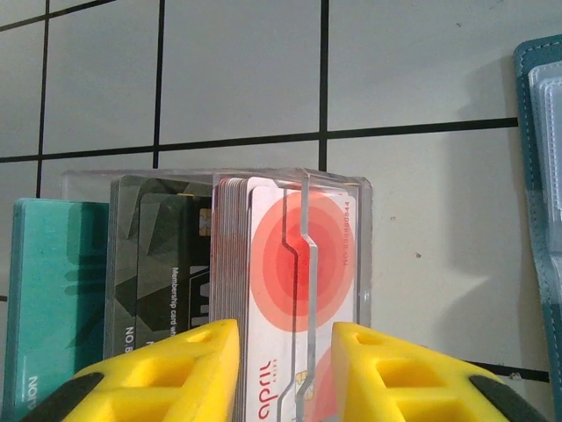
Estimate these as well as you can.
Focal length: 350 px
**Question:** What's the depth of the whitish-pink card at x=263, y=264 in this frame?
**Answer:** 0.116 meters.

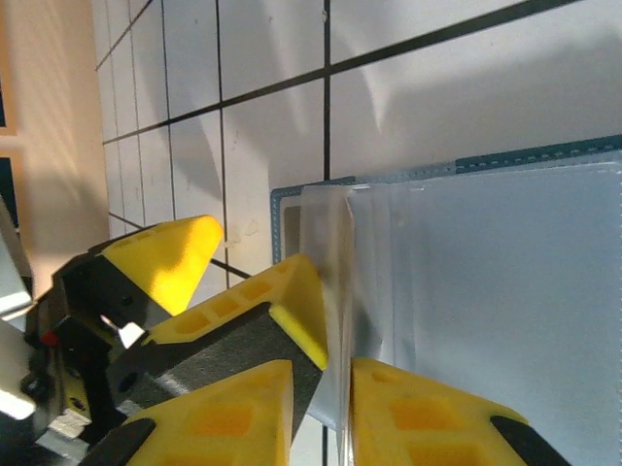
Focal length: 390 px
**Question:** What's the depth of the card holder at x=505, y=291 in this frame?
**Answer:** 0.096 meters.

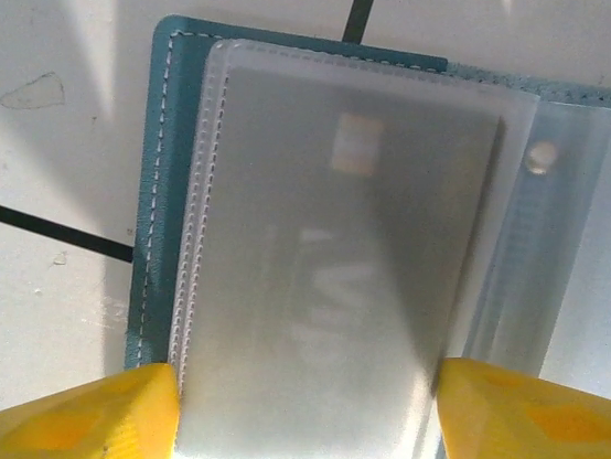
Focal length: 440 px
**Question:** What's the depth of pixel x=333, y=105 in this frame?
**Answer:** 0.084 meters.

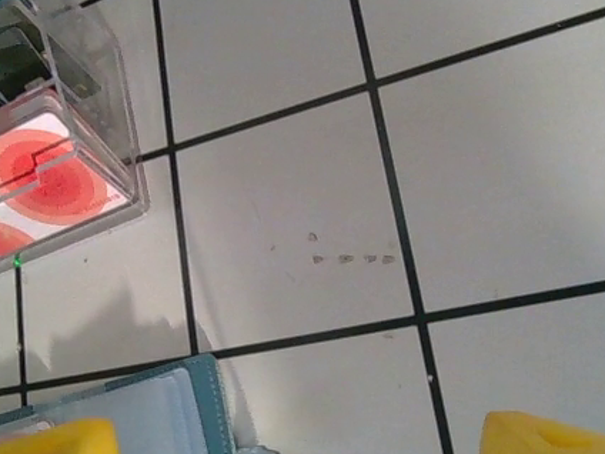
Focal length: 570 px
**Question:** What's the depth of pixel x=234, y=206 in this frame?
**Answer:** 0.253 meters.

